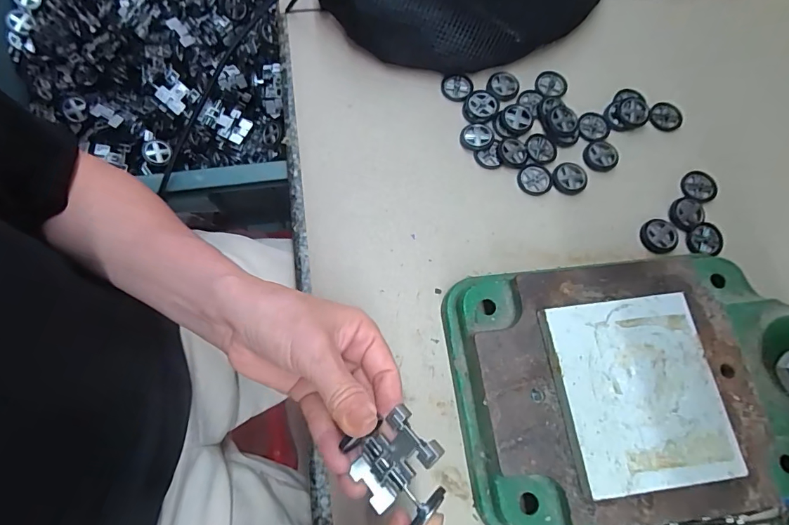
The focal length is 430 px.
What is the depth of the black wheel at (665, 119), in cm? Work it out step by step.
Endpoints: (648, 117), (682, 117)
Physical size: about 3.1 cm
Size in the image = 682 - 648 = 34 px
Distance = focal length * physical size / size in the image = 430 * 3.1 / 34 = 39.2 cm
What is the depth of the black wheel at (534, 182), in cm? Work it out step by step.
Endpoints: (516, 180), (551, 180)
Physical size: about 2.9 cm
Size in the image = 551 - 516 = 35 px
Distance = focal length * physical size / size in the image = 430 * 2.9 / 35 = 35.6 cm
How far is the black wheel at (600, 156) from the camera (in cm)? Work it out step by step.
Endpoints: (582, 156), (618, 156)
Physical size: about 3.1 cm
Size in the image = 618 - 582 = 36 px
Distance = focal length * physical size / size in the image = 430 * 3.1 / 36 = 37.0 cm
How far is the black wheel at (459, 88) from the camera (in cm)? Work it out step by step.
Endpoints: (440, 88), (473, 88)
Physical size: about 2.9 cm
Size in the image = 473 - 440 = 33 px
Distance = focal length * physical size / size in the image = 430 * 2.9 / 33 = 37.8 cm
